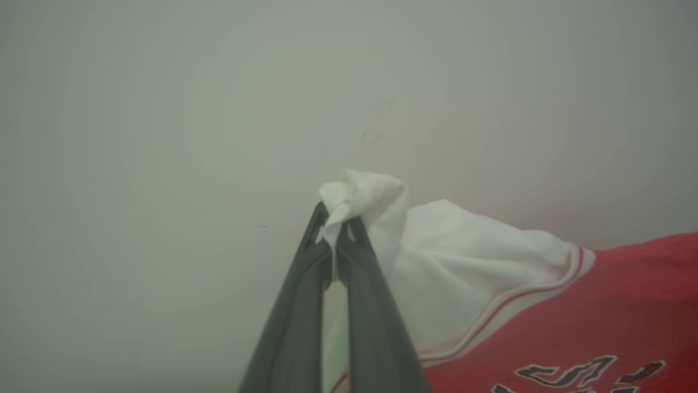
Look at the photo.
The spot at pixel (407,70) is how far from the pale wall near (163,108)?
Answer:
~24cm
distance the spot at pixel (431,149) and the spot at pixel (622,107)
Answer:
~20cm
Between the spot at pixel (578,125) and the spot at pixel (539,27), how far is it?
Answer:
~11cm
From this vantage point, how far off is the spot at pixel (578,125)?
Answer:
~27cm
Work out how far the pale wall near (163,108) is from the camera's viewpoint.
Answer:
~26cm
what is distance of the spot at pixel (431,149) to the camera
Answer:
~27cm
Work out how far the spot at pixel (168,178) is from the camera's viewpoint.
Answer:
~29cm
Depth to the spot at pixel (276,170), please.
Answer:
~28cm
